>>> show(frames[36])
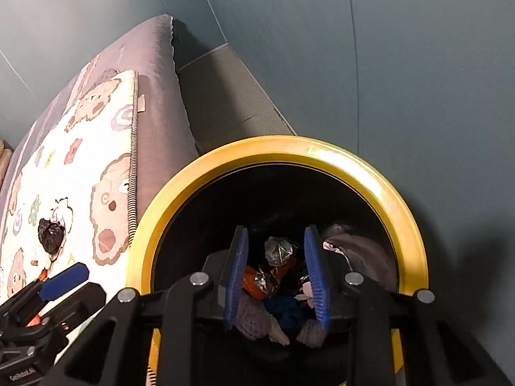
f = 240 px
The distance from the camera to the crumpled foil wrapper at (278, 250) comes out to 372 mm.
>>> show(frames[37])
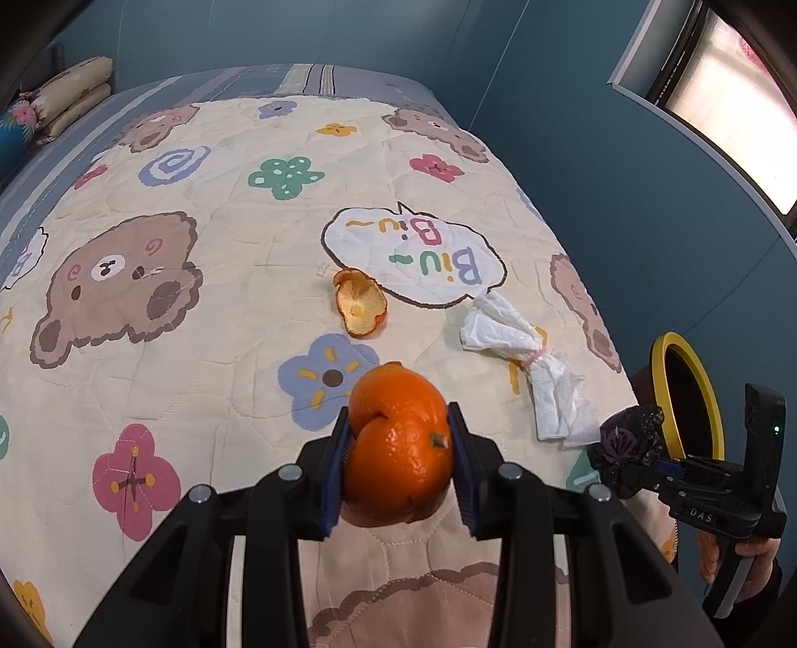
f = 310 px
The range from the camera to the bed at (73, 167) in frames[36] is 401 mm.
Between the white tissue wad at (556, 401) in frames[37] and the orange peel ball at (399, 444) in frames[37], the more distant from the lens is the white tissue wad.
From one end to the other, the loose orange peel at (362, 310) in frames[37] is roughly 59 mm.
